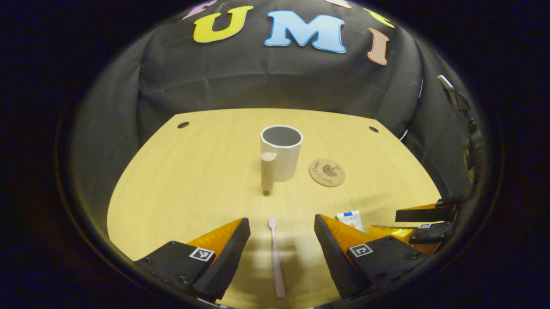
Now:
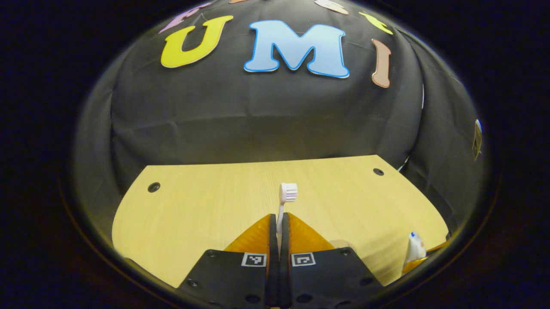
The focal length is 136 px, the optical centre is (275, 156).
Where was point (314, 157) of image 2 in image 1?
[318, 110]
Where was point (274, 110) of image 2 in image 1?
[286, 71]
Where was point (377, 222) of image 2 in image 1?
[366, 157]
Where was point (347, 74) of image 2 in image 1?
[344, 50]
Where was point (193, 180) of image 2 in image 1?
[220, 118]
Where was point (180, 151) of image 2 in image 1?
[208, 102]
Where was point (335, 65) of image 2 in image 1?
[334, 44]
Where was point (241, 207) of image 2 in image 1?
[256, 130]
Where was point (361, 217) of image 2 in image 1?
[350, 149]
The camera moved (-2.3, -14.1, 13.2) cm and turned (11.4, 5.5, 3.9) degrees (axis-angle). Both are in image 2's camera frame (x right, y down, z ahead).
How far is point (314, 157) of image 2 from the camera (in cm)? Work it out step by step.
Same point in image 1: (318, 110)
Lens distortion: too large to triangulate
Estimated depth ≈ 51.3 cm
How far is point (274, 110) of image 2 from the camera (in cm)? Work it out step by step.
Same point in image 1: (286, 71)
Lens distortion: too large to triangulate
Estimated depth ≈ 42.2 cm
